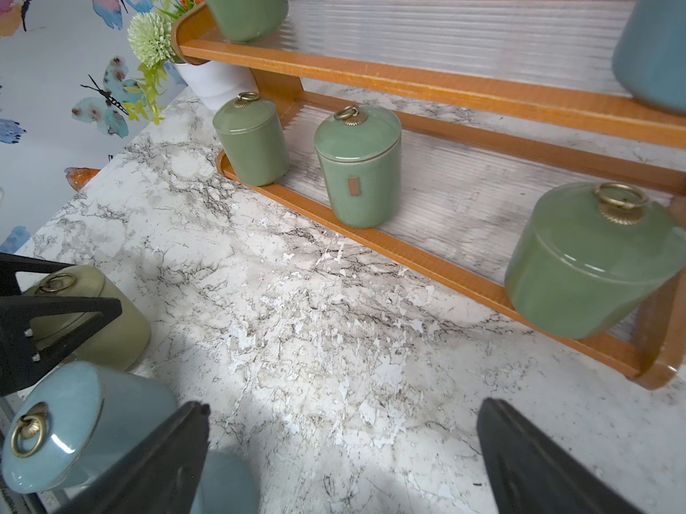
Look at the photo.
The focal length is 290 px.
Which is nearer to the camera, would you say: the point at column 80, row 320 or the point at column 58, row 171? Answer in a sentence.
When the point at column 80, row 320 and the point at column 58, row 171 are compared by distance to the camera, the closer is the point at column 80, row 320.
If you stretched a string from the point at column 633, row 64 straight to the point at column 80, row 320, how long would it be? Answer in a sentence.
The point at column 80, row 320 lies at a distance from the point at column 633, row 64 of about 39.3 centimeters.
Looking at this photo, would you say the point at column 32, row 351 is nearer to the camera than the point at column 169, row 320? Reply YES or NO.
YES
